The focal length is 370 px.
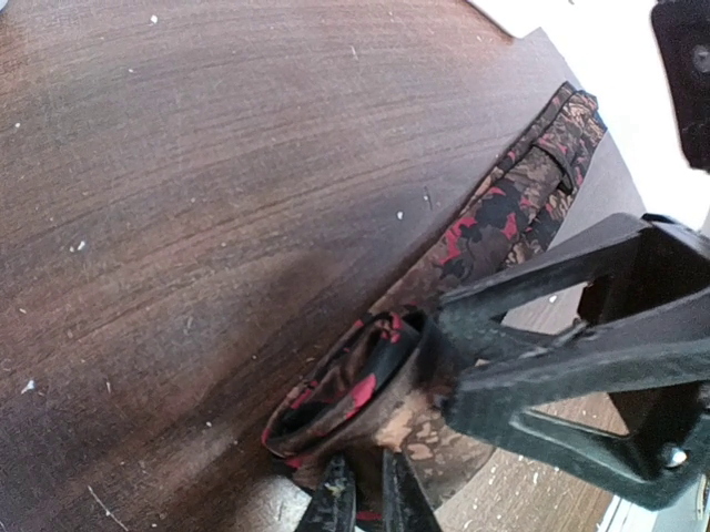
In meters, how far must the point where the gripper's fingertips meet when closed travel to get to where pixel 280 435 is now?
0.027

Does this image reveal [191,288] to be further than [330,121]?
No

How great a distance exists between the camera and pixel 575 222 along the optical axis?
267 mm

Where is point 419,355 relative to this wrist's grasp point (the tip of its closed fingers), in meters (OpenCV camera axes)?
(0.013, -0.033, -0.003)

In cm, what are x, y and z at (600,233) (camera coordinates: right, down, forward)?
(7.7, -1.4, 10.5)

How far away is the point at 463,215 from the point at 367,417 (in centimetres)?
12.2

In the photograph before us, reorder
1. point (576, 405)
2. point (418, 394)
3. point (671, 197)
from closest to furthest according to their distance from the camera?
point (418, 394)
point (576, 405)
point (671, 197)

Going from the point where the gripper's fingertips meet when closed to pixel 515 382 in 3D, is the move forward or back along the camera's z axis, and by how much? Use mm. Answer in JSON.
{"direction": "back", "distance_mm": 20}

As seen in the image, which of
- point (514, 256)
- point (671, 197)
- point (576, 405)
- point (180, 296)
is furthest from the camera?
point (671, 197)

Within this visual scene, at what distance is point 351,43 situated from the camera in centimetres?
18.5

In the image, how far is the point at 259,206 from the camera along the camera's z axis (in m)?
0.133

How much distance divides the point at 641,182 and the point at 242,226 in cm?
58.8

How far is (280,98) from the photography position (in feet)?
0.493

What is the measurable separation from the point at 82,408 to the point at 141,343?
0.095 feet

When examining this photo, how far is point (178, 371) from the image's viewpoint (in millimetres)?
104

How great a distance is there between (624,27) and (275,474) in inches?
25.71

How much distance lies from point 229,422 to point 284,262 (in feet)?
0.196

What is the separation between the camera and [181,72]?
12.8cm

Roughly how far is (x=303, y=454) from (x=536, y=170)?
224 mm

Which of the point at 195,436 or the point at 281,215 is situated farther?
the point at 281,215

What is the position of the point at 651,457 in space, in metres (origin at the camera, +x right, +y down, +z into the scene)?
(0.077, 0.049, 0.072)

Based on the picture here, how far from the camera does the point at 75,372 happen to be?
0.285ft

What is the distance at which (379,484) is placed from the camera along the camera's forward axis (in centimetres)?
8.0

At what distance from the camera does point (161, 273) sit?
109mm

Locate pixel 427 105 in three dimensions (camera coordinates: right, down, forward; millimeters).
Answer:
(37, -101, 203)

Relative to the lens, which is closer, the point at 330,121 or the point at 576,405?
the point at 330,121

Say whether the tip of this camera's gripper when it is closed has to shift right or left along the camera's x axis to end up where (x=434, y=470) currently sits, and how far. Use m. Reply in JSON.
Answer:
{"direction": "right", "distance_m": 0.017}
